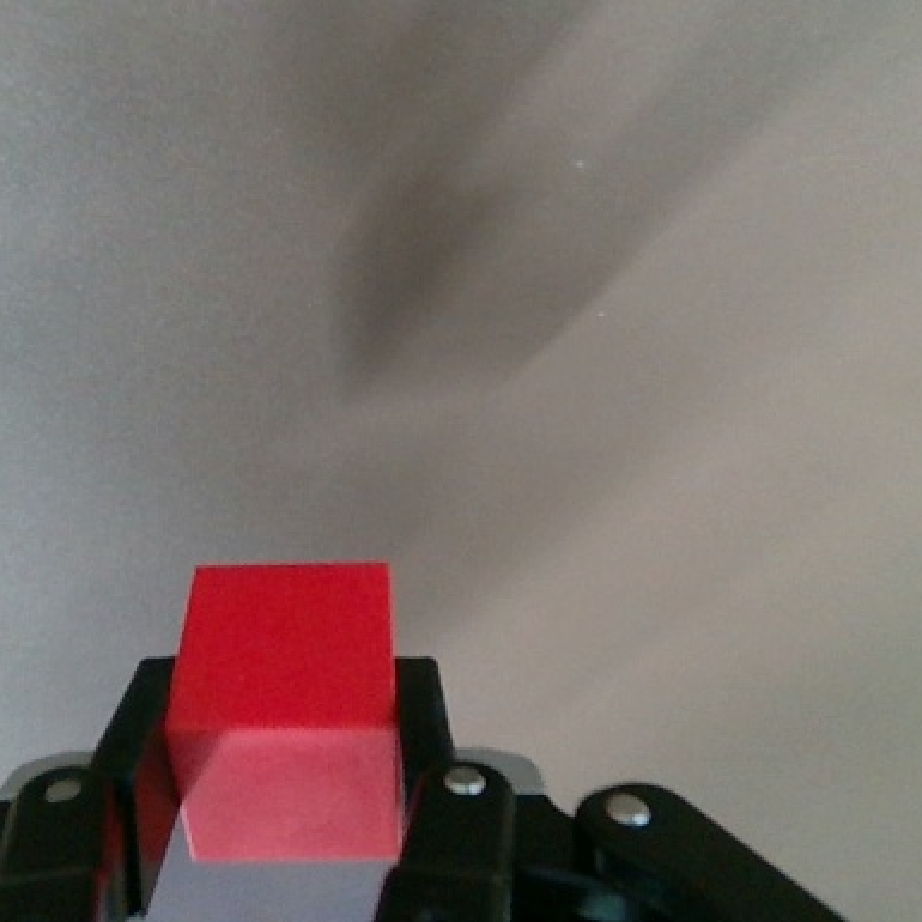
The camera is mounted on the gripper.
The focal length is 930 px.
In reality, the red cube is thirty-four millimetres wide.
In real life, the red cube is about forty-eight millimetres long.
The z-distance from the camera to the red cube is one hundred forty-four millimetres.
